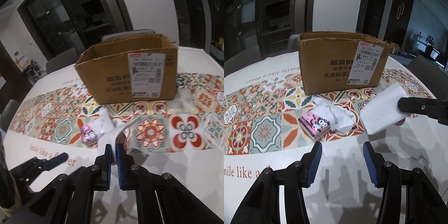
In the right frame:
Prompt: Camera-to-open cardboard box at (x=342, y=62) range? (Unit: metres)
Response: 0.231m.

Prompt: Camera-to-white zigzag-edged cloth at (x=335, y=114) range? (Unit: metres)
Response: 0.213m.

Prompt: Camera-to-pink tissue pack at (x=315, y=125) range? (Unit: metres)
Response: 0.193m.

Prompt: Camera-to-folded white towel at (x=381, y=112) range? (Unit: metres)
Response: 0.132m.

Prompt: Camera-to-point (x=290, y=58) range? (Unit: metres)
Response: 0.473m.

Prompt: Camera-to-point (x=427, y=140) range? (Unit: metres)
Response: 0.208m.

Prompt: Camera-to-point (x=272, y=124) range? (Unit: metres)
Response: 0.220m.

